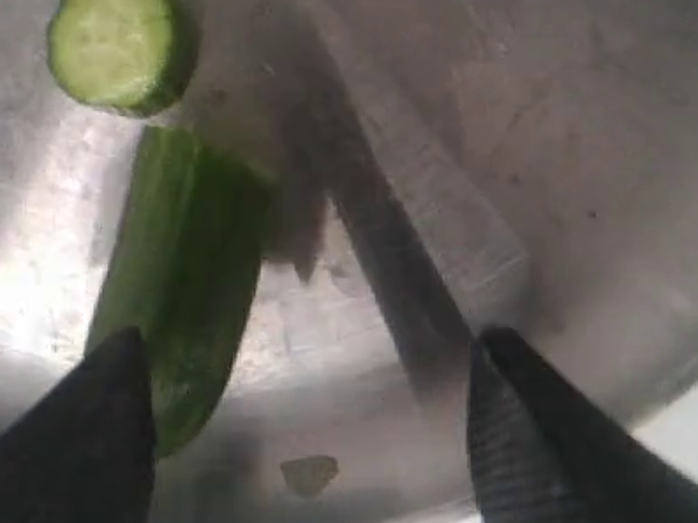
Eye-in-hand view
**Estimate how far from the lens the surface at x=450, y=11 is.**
0.154 meters

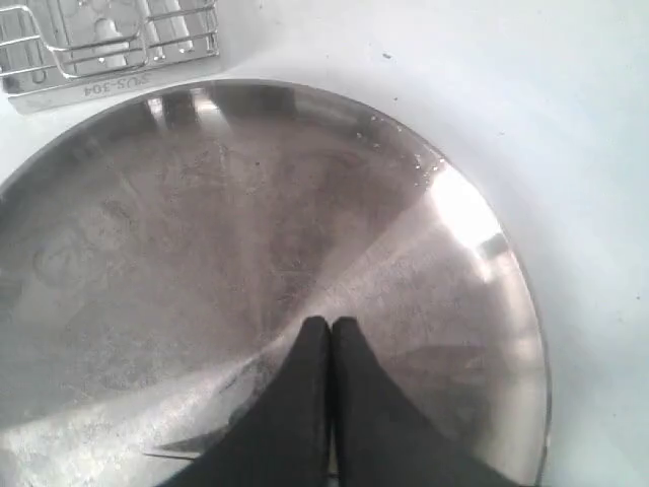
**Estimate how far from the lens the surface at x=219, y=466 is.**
0.063 meters

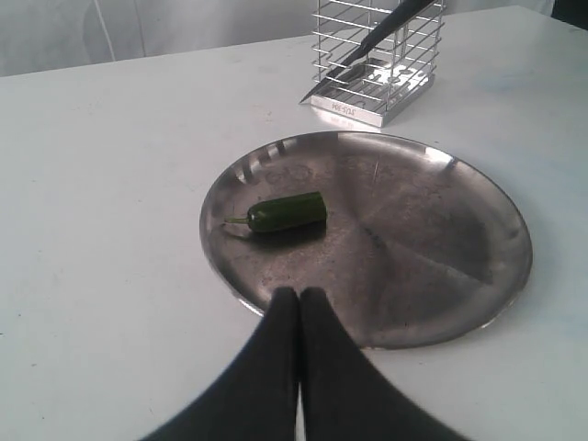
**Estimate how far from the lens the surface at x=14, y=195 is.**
0.409 meters

